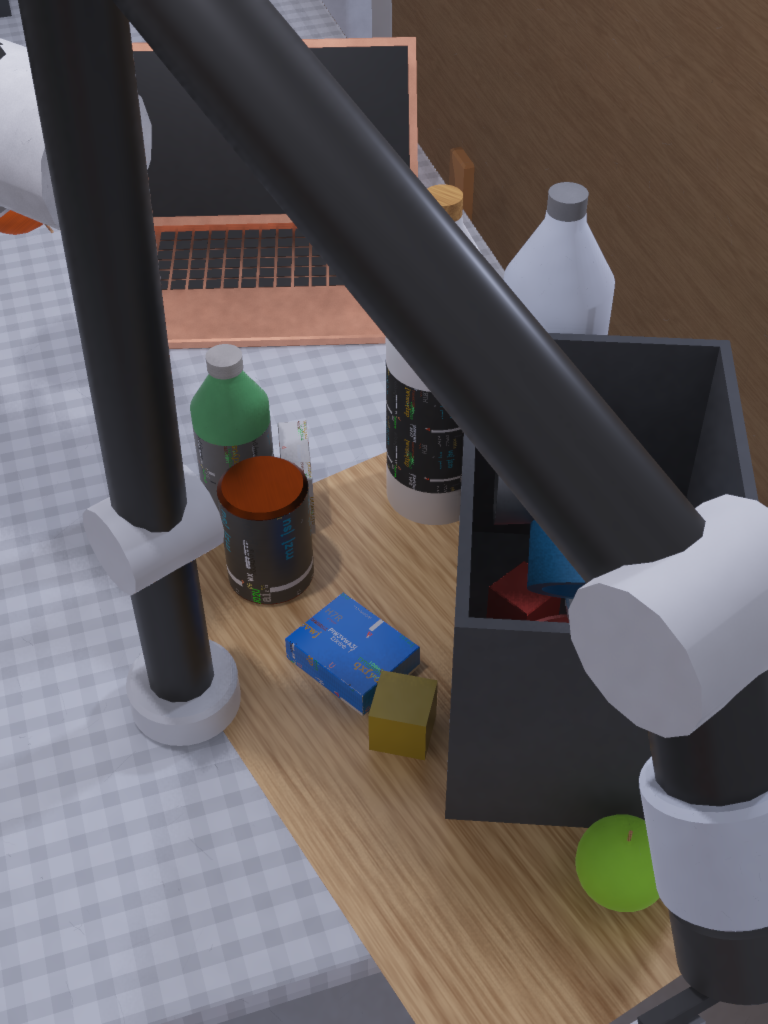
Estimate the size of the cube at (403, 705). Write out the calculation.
Physical span ~ 6.2 cm
Edges: (394, 754), (409, 675)
Span in the image = sqrt((409 - 394)**2 + (754 - 675)**2) = 80 px
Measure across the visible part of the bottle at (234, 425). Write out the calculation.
Physical span ~ 6.5 cm
Edges: (193, 431), (270, 420)
Span in the image = sqrt((270 - 193)**2 + (431 - 420)**2) = 78 px
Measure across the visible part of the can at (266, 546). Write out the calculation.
Physical span ~ 12.6 cm
Edges: (260, 456), (271, 603)
Span in the image = sqrt((271 - 260)**2 + (603 - 456)**2) = 147 px
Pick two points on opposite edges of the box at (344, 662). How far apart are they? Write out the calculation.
Physical span ~ 7.1 cm
Edges: (325, 687), (378, 618)
Span in the image = sqrt((378 - 325)**2 + (687 - 618)**2) = 87 px
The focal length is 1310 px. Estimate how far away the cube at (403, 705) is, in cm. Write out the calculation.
Distance = focal length * physical span / span in the image = 1310 * 6.2 / 80 = 101.5 cm
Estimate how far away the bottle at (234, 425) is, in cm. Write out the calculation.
Distance = focal length * physical span / span in the image = 1310 * 6.5 / 78 = 109.2 cm
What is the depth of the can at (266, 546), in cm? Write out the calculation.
Distance = focal length * physical span / span in the image = 1310 * 12.6 / 147 = 112.3 cm
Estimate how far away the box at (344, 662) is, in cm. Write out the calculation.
Distance = focal length * physical span / span in the image = 1310 * 7.1 / 87 = 106.9 cm
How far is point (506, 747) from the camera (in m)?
0.892
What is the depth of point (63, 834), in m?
0.955
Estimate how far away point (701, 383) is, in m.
1.026
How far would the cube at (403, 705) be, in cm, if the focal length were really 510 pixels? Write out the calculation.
Distance = focal length * physical span / span in the image = 510 * 6.2 / 80 = 39.5 cm
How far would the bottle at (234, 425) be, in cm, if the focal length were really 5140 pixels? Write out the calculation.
Distance = focal length * physical span / span in the image = 5140 * 6.5 / 78 = 428.3 cm
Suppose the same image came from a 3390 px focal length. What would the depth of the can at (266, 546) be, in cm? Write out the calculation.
Distance = focal length * physical span / span in the image = 3390 * 12.6 / 147 = 290.6 cm
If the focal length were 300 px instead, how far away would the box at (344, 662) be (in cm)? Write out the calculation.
Distance = focal length * physical span / span in the image = 300 * 7.1 / 87 = 24.5 cm
